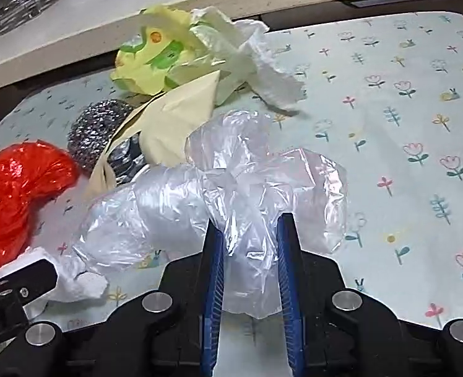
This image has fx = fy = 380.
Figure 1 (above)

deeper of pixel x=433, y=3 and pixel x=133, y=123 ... Pixel x=433, y=3
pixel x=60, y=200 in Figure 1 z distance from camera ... 340 mm
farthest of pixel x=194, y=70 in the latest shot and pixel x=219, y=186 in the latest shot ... Pixel x=194, y=70 in the latest shot
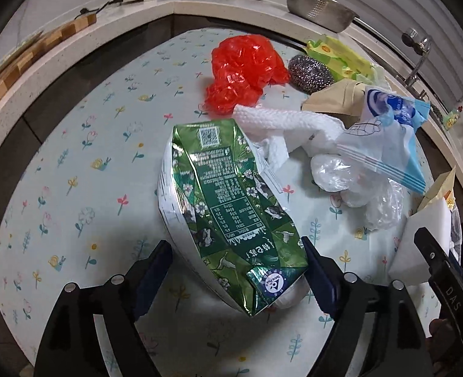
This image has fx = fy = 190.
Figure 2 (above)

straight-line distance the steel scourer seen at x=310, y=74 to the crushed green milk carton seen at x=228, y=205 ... 237 mm
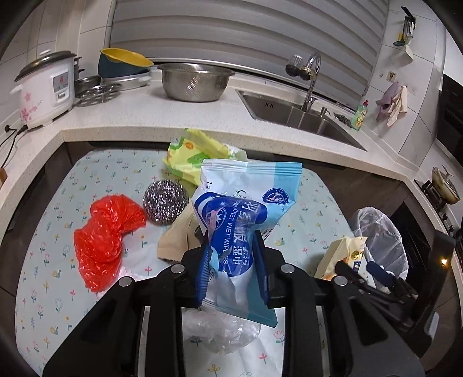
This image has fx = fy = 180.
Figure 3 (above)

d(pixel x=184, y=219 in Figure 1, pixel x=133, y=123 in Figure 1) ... 171 mm
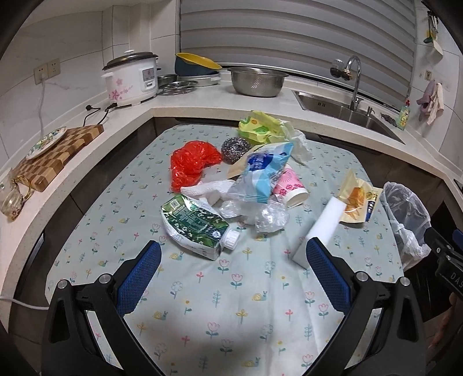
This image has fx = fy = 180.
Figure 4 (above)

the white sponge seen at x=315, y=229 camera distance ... 209 mm
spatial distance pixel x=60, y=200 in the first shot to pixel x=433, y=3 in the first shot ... 475 mm
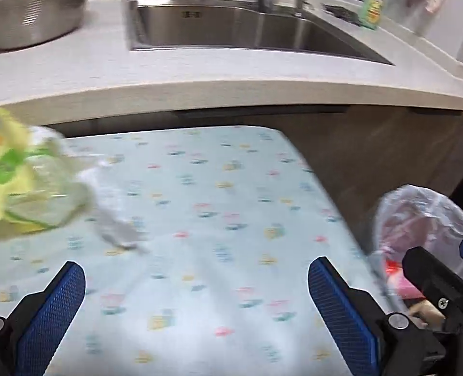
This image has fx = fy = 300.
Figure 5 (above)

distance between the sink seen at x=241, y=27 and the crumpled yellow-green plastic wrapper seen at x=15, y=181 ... 756 mm
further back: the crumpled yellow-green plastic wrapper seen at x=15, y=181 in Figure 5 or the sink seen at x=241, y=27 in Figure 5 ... The sink
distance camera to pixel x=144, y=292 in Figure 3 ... 62 mm
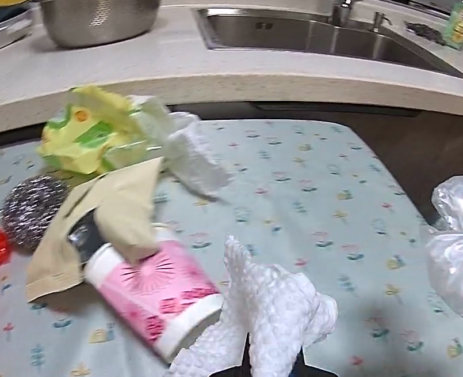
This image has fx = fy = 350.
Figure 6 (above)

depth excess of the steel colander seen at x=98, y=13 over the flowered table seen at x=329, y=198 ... 165 mm
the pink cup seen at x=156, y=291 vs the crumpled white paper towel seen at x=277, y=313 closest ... The crumpled white paper towel
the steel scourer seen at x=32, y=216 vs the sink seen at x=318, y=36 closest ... The steel scourer
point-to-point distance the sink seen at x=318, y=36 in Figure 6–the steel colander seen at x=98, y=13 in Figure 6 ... 606 mm
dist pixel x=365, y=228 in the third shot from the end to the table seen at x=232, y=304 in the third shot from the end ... 293 mm
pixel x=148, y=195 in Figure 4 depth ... 346 mm
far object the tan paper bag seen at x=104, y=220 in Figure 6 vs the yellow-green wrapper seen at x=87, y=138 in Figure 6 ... The yellow-green wrapper
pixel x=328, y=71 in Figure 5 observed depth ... 442 mm
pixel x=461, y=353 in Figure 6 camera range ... 216 mm
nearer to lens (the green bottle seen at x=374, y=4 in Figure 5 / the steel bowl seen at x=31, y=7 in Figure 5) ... The steel bowl
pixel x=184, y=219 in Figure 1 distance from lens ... 126 mm
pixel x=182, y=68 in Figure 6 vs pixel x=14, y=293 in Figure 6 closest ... Pixel x=14, y=293 in Figure 6
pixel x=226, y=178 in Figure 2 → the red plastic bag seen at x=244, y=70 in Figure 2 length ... 121 mm
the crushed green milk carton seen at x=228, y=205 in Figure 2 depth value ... 101 mm
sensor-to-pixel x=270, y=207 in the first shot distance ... 120 mm
